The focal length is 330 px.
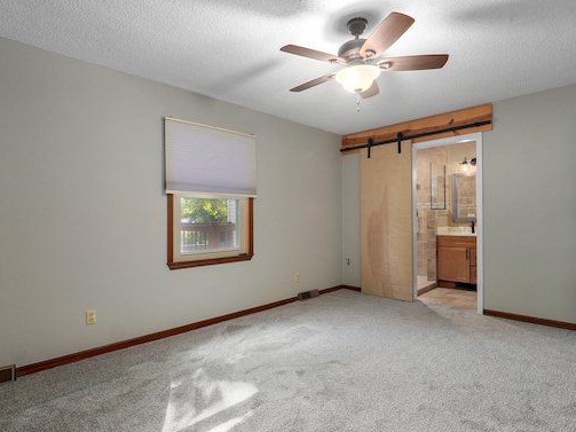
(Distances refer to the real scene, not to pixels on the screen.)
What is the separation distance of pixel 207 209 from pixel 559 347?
143 inches

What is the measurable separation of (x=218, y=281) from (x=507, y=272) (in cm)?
333

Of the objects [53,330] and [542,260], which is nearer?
[53,330]

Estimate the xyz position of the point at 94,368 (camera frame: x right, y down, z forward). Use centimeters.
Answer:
(-151, 119, 258)

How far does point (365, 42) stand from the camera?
2080 millimetres

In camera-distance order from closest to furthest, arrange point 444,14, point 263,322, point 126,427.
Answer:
point 126,427 < point 444,14 < point 263,322

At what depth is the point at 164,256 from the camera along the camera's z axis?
3289 millimetres

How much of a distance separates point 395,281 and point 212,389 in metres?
3.29

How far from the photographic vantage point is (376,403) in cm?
212

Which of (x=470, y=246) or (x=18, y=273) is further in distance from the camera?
(x=470, y=246)

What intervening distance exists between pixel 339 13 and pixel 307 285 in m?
3.57

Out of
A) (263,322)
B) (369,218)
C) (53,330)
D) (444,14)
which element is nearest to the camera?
(444,14)

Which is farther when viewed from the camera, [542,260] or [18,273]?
[542,260]

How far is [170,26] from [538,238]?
415cm

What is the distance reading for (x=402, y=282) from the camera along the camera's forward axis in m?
4.77

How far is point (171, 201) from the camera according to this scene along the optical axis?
11.0ft

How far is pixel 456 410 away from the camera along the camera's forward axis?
2.05m

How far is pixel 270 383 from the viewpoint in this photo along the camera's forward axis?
2373 millimetres

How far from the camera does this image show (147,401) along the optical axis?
2126mm

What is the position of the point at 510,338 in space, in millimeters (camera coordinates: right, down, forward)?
(2134, 1176, 3261)

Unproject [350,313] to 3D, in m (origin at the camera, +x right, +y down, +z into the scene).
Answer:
(0.77, 1.19, 4.10)

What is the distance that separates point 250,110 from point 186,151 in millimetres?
1105

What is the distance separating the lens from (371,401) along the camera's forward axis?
2.14 m
